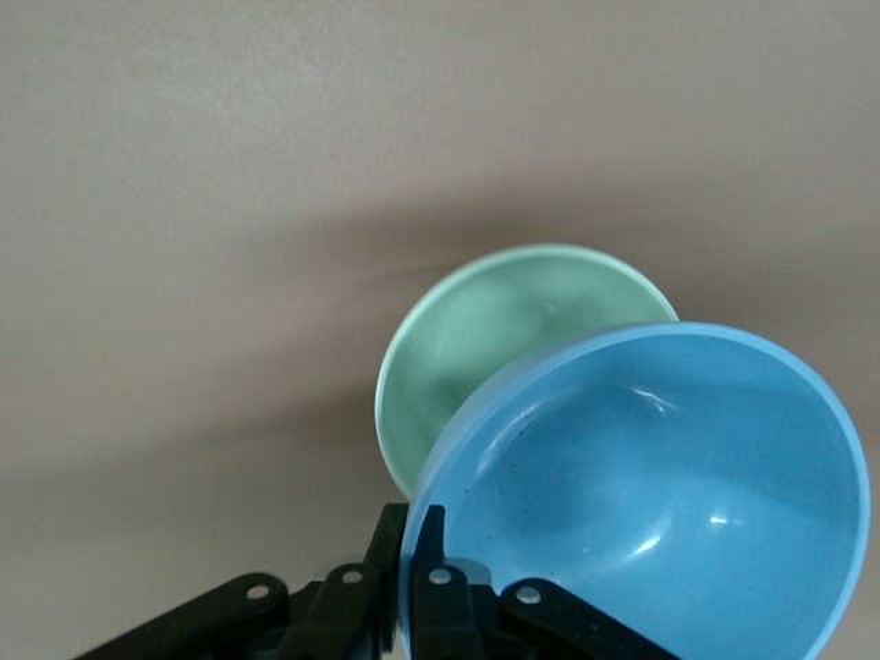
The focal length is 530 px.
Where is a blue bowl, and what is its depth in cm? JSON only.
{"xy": [670, 470], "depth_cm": 17.4}
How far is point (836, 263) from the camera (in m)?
0.267
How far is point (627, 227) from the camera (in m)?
0.249
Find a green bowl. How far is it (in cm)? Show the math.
Position in the image: (520, 299)
Edges: (375, 422), (618, 260)
Size in pixels = √((618 − 375)² + (422 − 260)²) = 292 px
Physical size ≈ 11.9 cm
Distance = focal length × physical size ÷ size in pixels = 530 × 11.9 ÷ 292 = 21.6 cm
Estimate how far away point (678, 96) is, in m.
0.232
